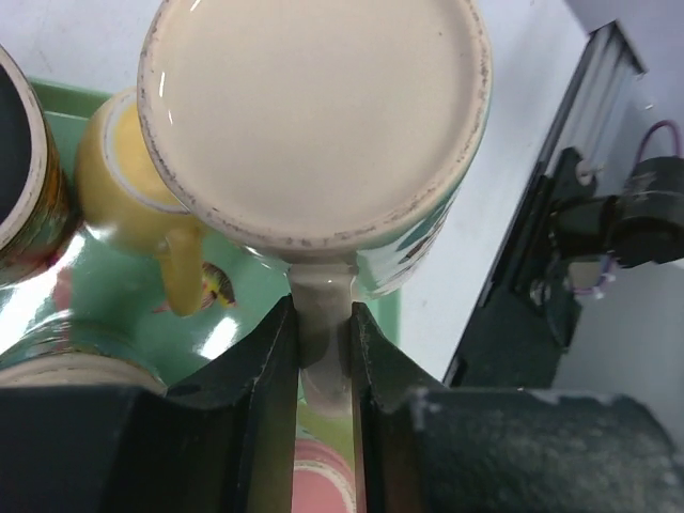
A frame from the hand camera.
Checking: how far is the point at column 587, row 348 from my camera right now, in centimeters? about 50.4 cm
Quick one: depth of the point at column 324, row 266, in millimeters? about 111 mm
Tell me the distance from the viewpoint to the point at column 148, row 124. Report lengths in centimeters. about 9.7 cm
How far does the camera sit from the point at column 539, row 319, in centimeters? about 45.2 cm
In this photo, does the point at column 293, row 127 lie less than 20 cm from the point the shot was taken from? yes
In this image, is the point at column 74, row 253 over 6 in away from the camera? yes
